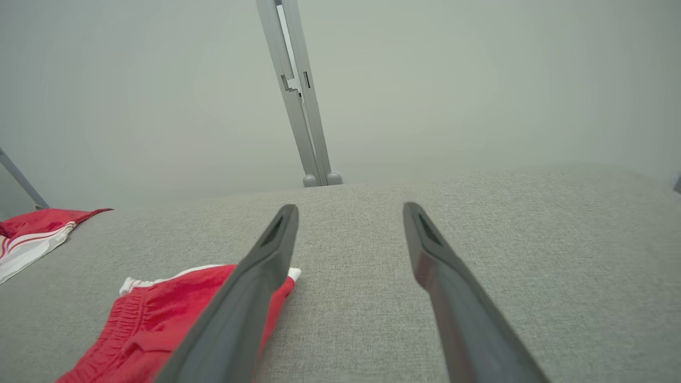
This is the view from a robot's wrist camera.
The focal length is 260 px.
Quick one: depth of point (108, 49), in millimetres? Around 591 millimeters.
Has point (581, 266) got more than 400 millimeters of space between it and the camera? No.
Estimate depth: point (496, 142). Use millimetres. Around 635 millimeters.
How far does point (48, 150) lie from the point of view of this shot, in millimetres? Around 764 millimeters.
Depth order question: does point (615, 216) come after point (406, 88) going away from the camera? No.
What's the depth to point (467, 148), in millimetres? Around 649 millimeters.
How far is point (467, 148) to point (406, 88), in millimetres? Around 219 millimeters.
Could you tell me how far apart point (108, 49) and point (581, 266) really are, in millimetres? Around 928 millimeters.
